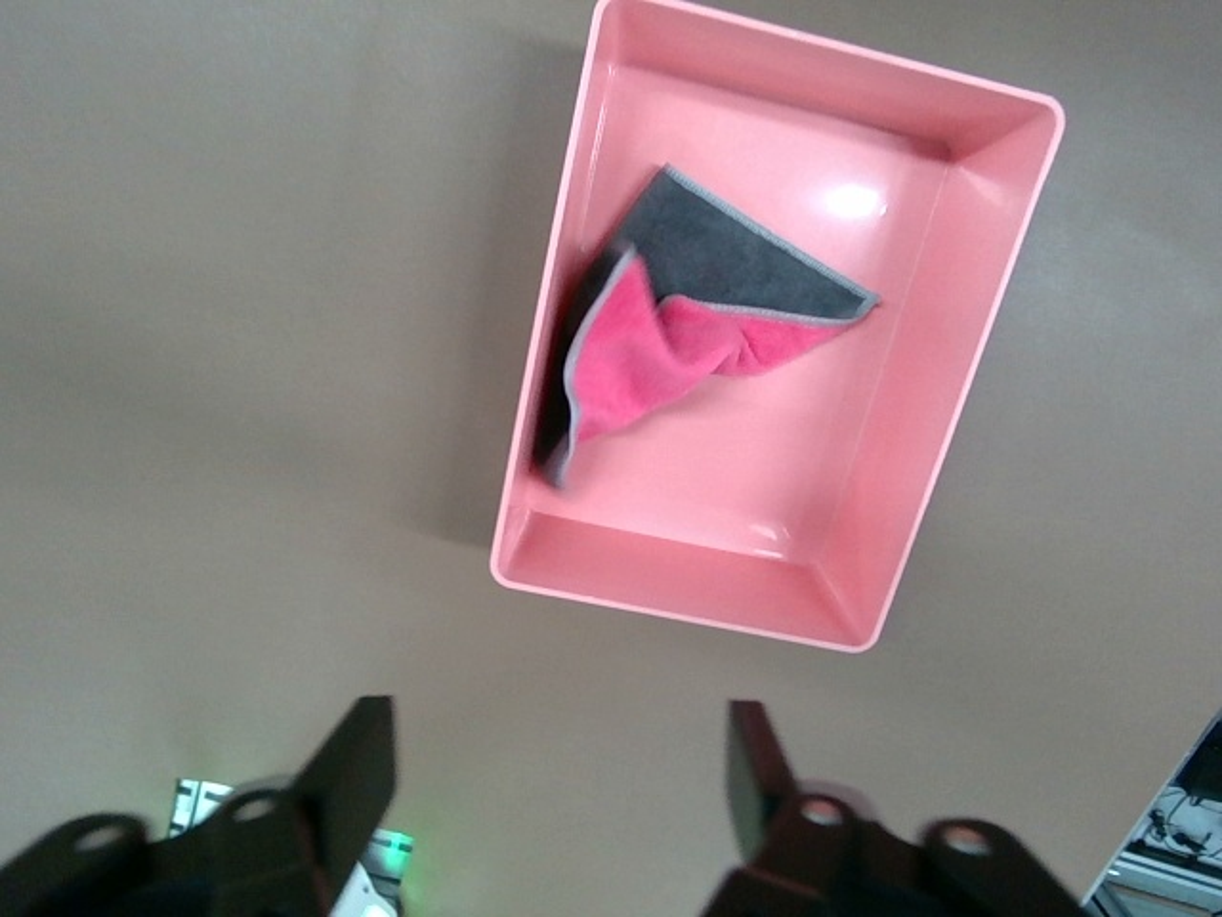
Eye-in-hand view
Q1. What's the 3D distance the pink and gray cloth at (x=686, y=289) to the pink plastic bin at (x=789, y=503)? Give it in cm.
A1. 16.8cm

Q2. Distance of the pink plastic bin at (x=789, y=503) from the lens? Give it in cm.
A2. 52.5cm

